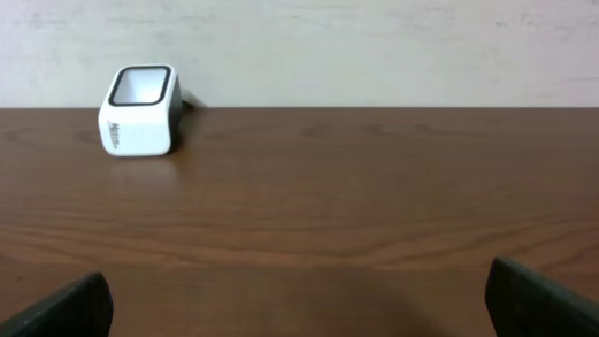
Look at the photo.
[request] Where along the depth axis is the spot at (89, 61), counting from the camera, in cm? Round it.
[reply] 57 centimetres
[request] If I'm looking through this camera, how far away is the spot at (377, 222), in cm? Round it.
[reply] 37 centimetres
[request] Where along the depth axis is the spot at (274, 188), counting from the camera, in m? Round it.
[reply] 0.42 metres
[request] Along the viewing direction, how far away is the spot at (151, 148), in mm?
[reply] 464 millimetres
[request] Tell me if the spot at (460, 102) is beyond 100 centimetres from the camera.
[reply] nope
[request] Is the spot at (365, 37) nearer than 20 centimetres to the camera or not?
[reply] nope
